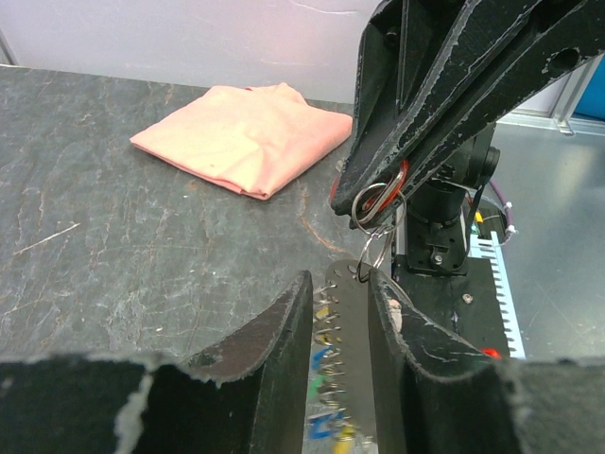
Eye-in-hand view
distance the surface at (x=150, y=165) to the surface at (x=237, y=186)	5.4 inches
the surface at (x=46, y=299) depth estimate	17.0 inches
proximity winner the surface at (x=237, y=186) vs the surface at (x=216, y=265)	the surface at (x=216, y=265)
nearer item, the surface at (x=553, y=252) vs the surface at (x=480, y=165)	the surface at (x=480, y=165)
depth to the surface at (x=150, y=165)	22.8 inches
